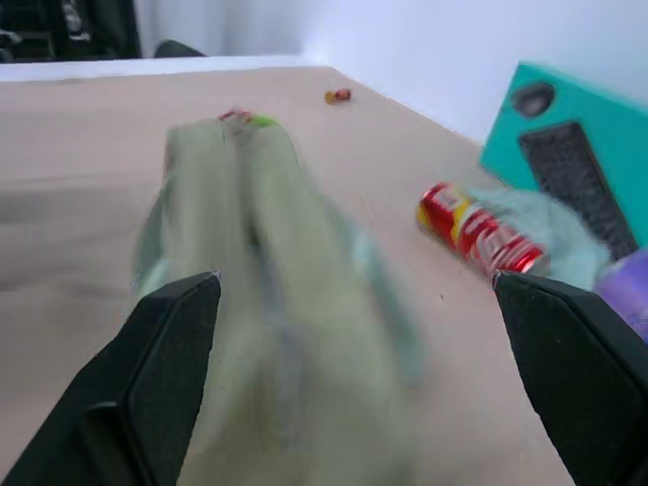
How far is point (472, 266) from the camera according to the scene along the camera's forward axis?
1.349 ft

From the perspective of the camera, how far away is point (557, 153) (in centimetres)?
51.0

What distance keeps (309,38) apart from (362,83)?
0.212 metres

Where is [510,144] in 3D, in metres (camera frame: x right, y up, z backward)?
(0.278, 0.143, -0.571)

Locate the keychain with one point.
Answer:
[260,119]

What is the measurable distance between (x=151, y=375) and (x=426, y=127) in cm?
73.9

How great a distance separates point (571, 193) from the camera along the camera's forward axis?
0.498 meters

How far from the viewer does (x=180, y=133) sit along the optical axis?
0.245 meters

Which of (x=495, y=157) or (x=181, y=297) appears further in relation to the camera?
(x=495, y=157)

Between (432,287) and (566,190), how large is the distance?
0.256 meters

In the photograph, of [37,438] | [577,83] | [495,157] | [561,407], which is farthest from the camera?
[495,157]

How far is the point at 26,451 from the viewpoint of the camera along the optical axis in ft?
0.174

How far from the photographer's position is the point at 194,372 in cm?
8.2

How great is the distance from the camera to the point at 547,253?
0.370 meters

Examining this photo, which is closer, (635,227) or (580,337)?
(580,337)

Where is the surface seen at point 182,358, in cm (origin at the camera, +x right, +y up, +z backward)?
(-2.5, -2.2, -7.5)

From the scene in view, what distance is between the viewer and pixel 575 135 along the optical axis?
488mm
